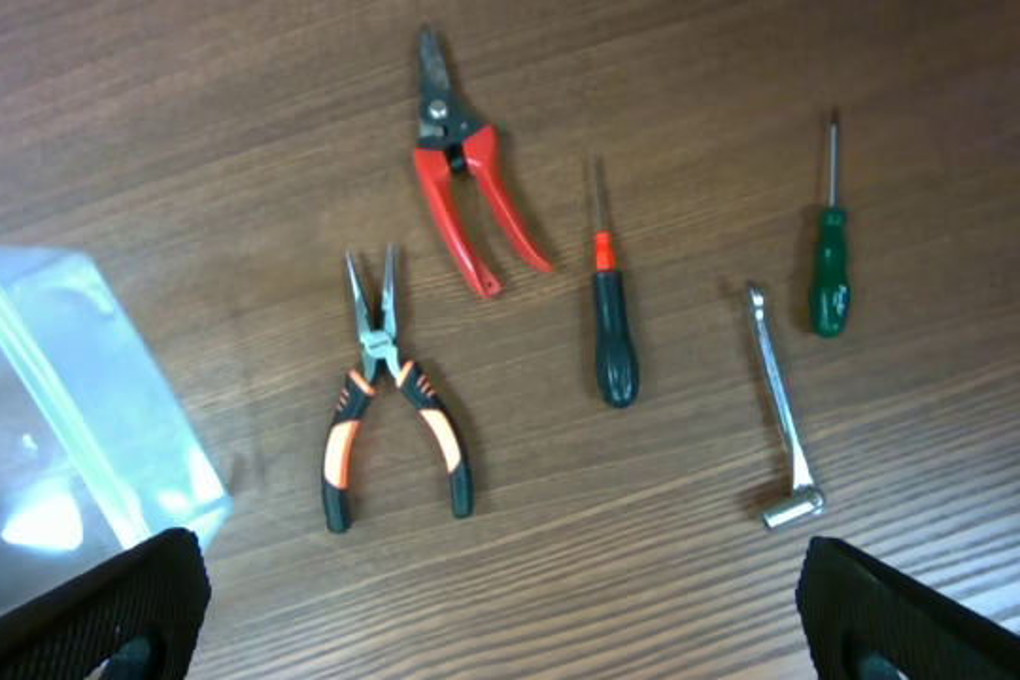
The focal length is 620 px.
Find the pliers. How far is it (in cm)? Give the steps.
Location: (458, 138)
Endpoints: (421, 176), (497, 145)
Span in pixels = √((497 − 421)² + (176 − 145)²) = 82 px
Actual span ≈ 4.9 cm
Depth = focal length × actual span / span in pixels = 620 × 4.9 / 82 = 37.0 cm
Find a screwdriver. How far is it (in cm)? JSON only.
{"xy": [832, 286], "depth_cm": 33.4}
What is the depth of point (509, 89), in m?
0.377
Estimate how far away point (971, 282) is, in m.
0.347
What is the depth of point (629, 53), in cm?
37.6
